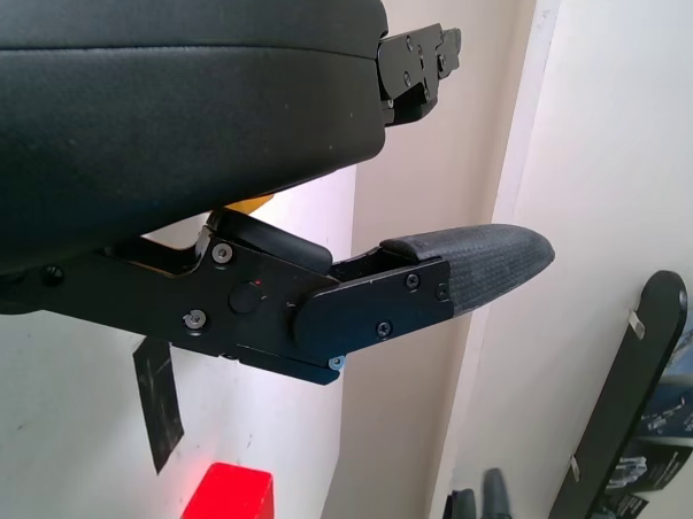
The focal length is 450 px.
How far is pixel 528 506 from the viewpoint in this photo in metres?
1.37

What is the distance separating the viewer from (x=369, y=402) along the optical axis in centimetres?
121.1

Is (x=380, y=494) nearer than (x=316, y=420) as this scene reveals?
No

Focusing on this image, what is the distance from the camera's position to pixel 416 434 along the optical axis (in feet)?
4.07

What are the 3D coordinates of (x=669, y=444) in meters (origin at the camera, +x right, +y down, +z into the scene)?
(0.796, 0.458, 1.109)

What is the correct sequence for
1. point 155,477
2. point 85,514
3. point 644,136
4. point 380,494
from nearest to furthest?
point 85,514
point 155,477
point 644,136
point 380,494

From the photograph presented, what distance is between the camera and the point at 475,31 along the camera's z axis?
0.81 meters

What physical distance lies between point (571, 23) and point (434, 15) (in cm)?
23.9

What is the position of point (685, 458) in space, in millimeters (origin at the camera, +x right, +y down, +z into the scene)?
(849, 499, 1128)

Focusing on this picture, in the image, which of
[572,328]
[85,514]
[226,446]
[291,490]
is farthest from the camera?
[572,328]

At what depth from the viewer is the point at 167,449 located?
0.826 ft

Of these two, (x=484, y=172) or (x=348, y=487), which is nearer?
(x=484, y=172)

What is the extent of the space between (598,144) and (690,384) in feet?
1.99

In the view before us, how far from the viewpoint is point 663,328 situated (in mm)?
918

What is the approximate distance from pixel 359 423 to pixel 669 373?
2.486ft

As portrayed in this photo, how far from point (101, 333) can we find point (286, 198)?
24.3 cm

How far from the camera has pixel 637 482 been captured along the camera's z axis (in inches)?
46.28

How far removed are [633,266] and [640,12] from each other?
1.648 feet

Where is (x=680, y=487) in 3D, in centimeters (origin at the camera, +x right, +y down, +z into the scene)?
(87.1, 59.4, 117.6)

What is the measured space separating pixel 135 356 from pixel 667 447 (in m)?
1.34

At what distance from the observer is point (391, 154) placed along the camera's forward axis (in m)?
0.94

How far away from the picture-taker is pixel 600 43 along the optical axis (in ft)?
2.58

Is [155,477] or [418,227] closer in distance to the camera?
[155,477]
